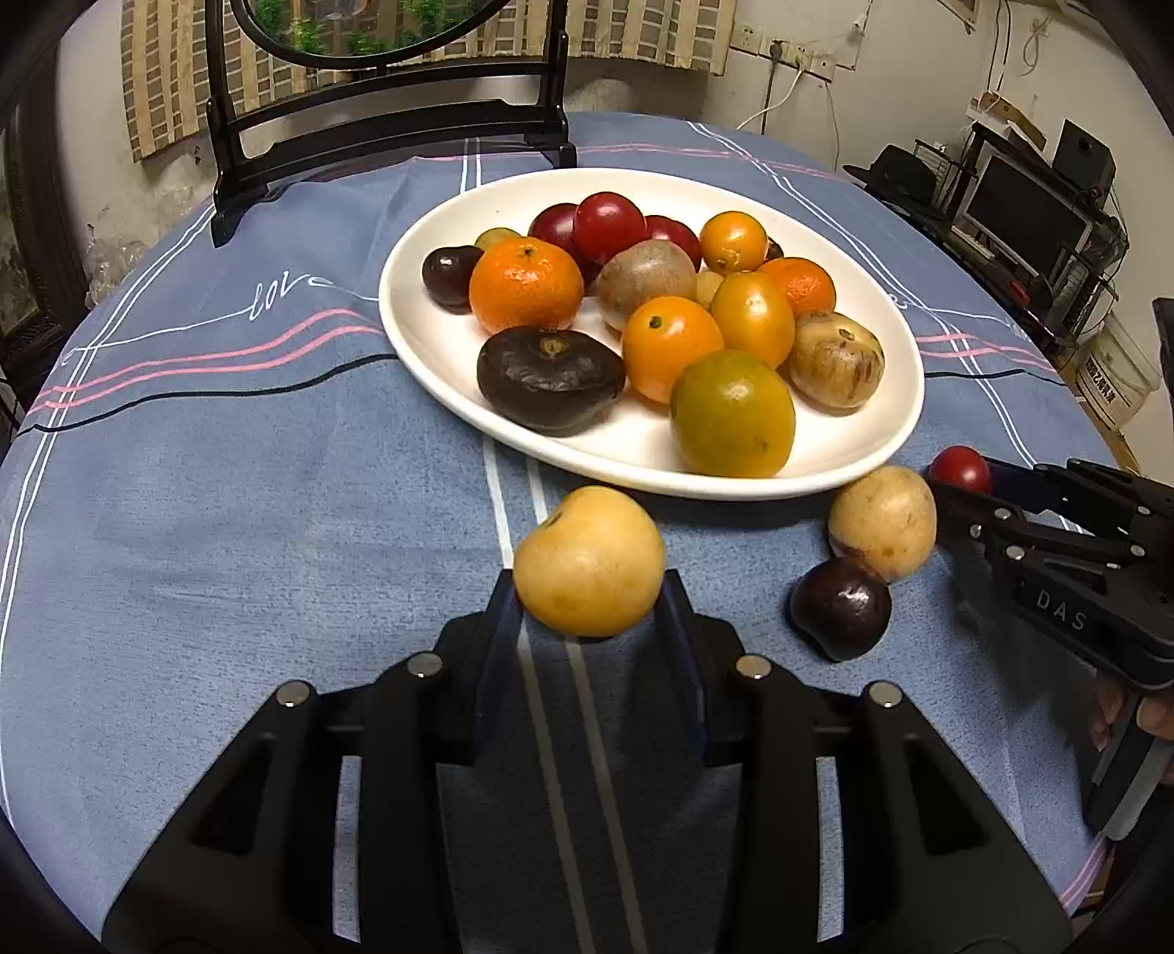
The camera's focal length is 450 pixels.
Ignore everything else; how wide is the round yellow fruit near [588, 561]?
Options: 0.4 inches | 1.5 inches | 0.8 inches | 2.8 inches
1.5 inches
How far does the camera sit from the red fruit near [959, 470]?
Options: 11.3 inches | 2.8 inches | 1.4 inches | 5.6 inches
5.6 inches
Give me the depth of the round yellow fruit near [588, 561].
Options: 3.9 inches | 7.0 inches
3.9 inches
